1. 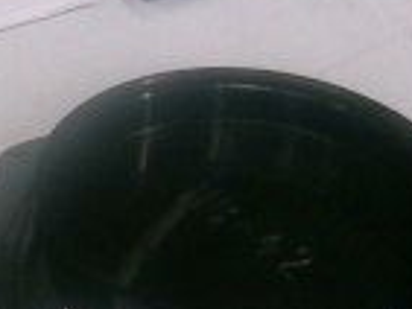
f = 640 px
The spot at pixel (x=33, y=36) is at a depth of 20 cm.
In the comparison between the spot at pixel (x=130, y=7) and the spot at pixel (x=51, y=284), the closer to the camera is the spot at pixel (x=51, y=284).
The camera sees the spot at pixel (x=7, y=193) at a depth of 8 cm.
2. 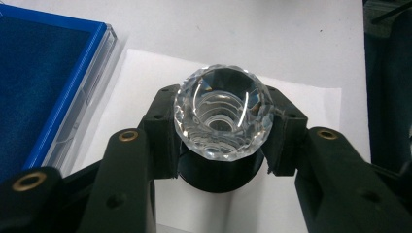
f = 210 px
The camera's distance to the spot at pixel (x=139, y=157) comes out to 7 cm.
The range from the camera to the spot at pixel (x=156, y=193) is 12 cm.
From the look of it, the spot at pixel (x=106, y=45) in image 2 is 14 cm from the camera.
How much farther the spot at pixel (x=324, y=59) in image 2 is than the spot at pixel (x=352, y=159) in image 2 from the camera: 9 cm.
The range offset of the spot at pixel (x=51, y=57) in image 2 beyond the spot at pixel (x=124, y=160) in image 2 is 7 cm.
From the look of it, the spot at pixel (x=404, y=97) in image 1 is 23 cm from the camera.
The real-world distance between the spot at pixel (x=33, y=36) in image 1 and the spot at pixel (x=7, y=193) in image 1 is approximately 13 cm.
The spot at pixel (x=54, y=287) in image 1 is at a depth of 8 cm.
